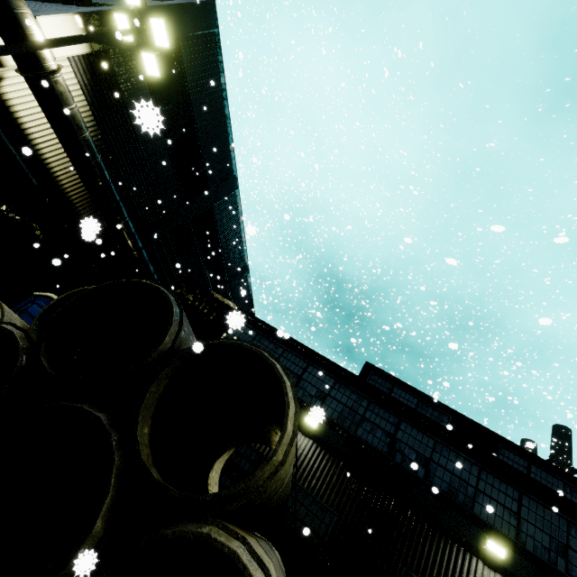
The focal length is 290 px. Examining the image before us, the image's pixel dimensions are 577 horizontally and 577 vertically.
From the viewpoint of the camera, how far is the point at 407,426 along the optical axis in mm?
10320

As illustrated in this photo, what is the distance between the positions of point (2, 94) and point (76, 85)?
2207 mm

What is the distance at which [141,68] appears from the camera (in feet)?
37.9

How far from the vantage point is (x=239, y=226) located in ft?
70.7

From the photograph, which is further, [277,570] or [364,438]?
[364,438]

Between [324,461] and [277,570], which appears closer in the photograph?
[277,570]

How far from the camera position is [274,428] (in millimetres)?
6160

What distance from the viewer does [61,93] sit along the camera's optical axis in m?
8.70

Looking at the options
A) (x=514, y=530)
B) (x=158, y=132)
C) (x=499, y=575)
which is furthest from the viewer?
(x=514, y=530)

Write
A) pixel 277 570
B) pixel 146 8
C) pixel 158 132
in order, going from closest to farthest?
pixel 158 132, pixel 277 570, pixel 146 8

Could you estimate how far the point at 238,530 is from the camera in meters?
3.18

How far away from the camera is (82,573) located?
2293 millimetres

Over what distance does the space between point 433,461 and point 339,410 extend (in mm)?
3359

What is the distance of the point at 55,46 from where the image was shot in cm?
775

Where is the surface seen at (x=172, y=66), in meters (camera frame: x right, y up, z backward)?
(-5.08, 9.74, -12.65)

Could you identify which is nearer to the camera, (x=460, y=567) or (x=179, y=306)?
(x=179, y=306)

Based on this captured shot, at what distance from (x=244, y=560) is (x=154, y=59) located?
13.1 metres

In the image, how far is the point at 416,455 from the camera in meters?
9.72

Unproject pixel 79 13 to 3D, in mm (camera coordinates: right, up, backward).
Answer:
(-6675, 8780, -9227)

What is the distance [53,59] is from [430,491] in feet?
56.2

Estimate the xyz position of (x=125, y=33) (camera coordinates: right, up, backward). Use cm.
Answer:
(-504, 788, -893)

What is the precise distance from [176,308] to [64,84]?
30.3ft

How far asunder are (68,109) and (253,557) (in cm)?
1150
